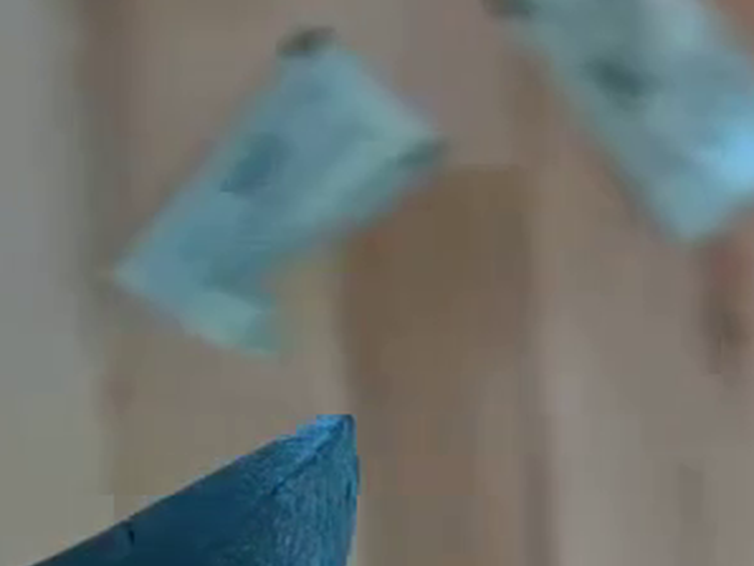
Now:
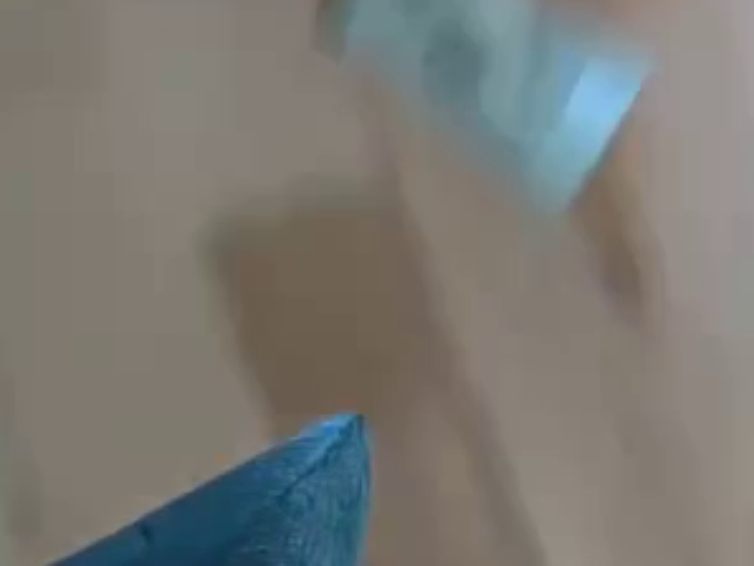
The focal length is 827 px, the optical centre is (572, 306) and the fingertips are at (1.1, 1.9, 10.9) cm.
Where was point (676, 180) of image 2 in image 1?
out of view
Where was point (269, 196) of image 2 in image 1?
[406, 158]
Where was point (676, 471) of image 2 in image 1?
[719, 539]
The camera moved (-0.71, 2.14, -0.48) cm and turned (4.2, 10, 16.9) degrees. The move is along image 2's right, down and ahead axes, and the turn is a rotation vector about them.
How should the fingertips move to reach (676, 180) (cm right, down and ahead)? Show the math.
Same point in image 1: out of view, so can't triangulate
Depth ≈ 18.6 cm
Right of the camera = (x − centre x) × depth ÷ focal length = (676 − 572) × 18.6 ÷ 827 = 2.3 cm
Down from the camera = (y − centre y) × depth ÷ focal length = (180 − 306) × 18.6 ÷ 827 = -2.8 cm
From the fingertips = (right, down, depth) − fingertips = (2.3, -2.8, 18.6) − (1.1, 1.9, 10.9) = (1.2, -4.7, 7.7) cm
Would the fingertips close on that exact spot? no
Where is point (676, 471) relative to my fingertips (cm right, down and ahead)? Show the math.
Same point in image 1: (719, 539)
Lens distortion: small
Without the rotation = (719, 539) rotated by (-4.2, -10, -16.9) degrees = (647, 567)
Shift in y = 567 − 471 = 96 px
Pixels from centre = 567 − 306 = 261 px
Depth = (focal length × move down − pixels from centre × move ahead) ÷ shift = (827 × 2.14 − 261 × (-0.48)) ÷ 96 = (1769.78 − (-125.28)) ÷ 96 = 1895.06 ÷ 96 = 19.7 cm
Right of the camera = (x − centre x) × depth ÷ focal length = (676 − 572) × 19.7 ÷ 827 = 2.5 cm
Down from the camera = (y − centre y) × depth ÷ focal length = (471 − 306) × 19.7 ÷ 827 = 3.9 cm
From the fingertips = (right, down, depth) − fingertips = (2.5, 3.9, 19.7) − (1.1, 1.9, 10.9) = (1.4, 2.0, 8.8) cm
Would the fingertips close on that exact spot? no
